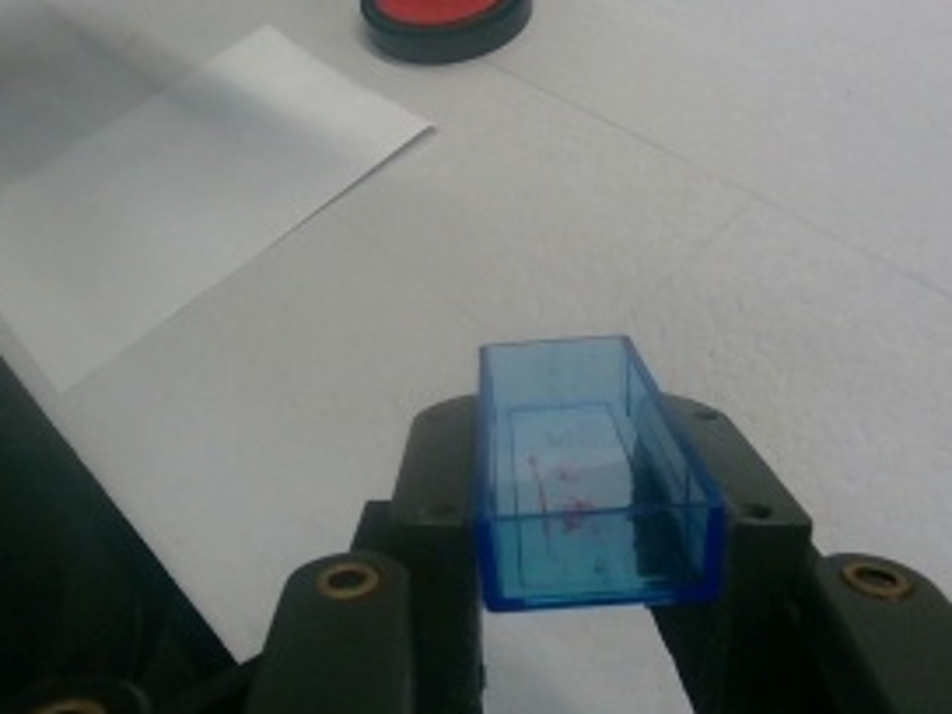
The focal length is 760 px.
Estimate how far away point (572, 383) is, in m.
0.13
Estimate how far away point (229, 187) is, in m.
0.27
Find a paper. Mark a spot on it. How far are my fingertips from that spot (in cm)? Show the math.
Where the fingertips would meet: pixel (555, 459), depth: about 11.2 cm
Paper: pixel (92, 250), depth: about 26.1 cm
Forward = object depth - fingertip depth = 26.1 - 11.2 = 14.9 cm
Right of the fingertips: about -14.8 cm
Down from the fingertips: about -6.3 cm
Total distance = sqrt(forward^2 + right^2 + down^2) = sqrt(14.9^2 + (-14.8)^2 + (-6.3)^2) = 21.9 cm
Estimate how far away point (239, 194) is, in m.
0.27
